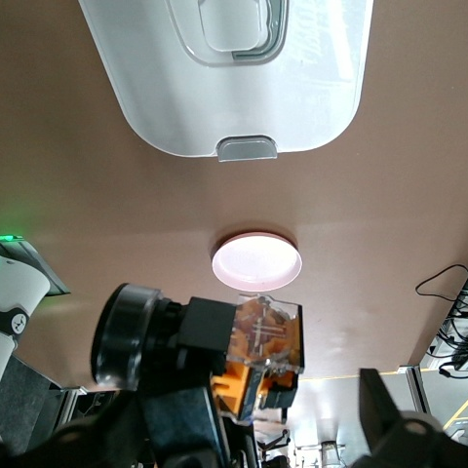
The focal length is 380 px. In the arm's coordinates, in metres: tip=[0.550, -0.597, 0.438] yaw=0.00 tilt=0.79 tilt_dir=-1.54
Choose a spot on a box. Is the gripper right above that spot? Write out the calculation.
Box: pixel (226, 73)
Spot straight below the gripper: (258, 372)
Offset right in the image ≈ -0.026 m
Offset up in the image ≈ 0.000 m
Image right, in the arm's axes = (cos(yaw), sin(yaw)) = (cos(0.00), sin(0.00)) = (1.000, 0.000)
Image up, in the arm's axes = (-sin(yaw), cos(yaw)) = (0.000, 1.000)
Move = offset right · image right + offset up · image up = -0.026 · (1.000, 0.000) + 0.000 · (0.000, 1.000) = (-0.026, 0.000) m
Target = tip + move = (0.550, -0.597) + (-0.026, 0.000) = (0.524, -0.597) m
Distance to move = √((-0.026)² + 0.000²) = 0.026 m
Lined up (within 0.02 m)? 0.026 ≥ 0.02, so no
